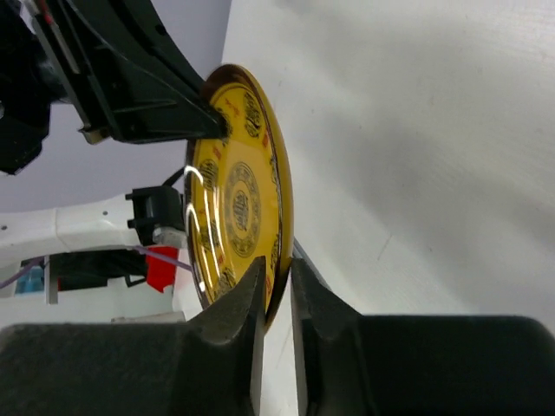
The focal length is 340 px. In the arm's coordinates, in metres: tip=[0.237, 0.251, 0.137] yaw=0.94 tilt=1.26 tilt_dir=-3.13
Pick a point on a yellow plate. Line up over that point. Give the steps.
Yellow plate: at (238, 179)
Going straight down, the gripper lands at: (479, 247)
Error right in the picture ≈ -0.052 m
Error up in the picture ≈ 0.042 m
Picture right, in the arm's axes = (cos(yaw), sin(yaw)) = (cos(0.94), sin(0.94)) = (0.590, 0.808)
Picture up, in the arm's axes = (-sin(yaw), cos(yaw)) = (-0.808, 0.590)
Move = error right × picture right + error up × picture up = -0.052 × (0.590, 0.808) + 0.042 × (-0.808, 0.590) = (-0.065, -0.017) m
Goal = tip + move = (0.237, 0.251) + (-0.065, -0.017) = (0.172, 0.234) m
Length of the move = √((-0.065)² + (-0.017)²) = 0.067 m
Lined up before moving (within 0.02 m)? 0.067 ≥ 0.02, so no
